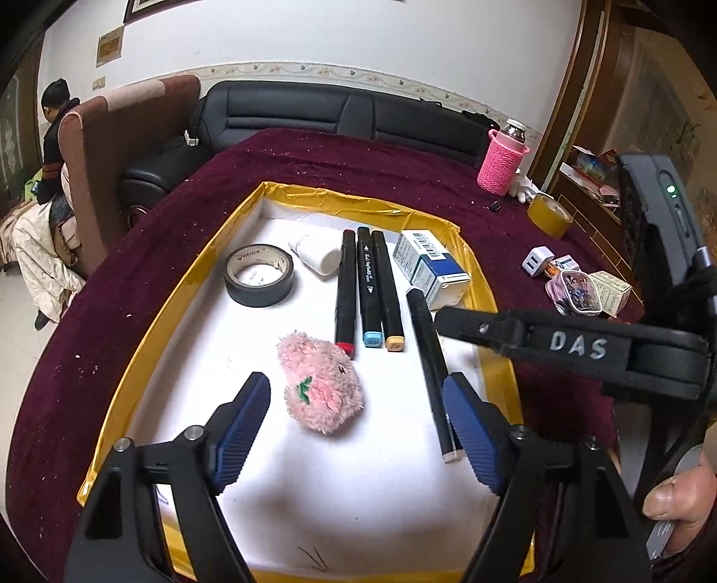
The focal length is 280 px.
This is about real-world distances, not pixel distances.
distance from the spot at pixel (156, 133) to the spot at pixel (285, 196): 1367 mm
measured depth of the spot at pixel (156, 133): 918 mm
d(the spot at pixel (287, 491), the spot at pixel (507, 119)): 2100 mm
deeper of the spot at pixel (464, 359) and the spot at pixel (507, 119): the spot at pixel (507, 119)
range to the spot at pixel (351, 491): 127 mm
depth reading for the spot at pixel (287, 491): 120 mm
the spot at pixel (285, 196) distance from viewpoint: 273 mm
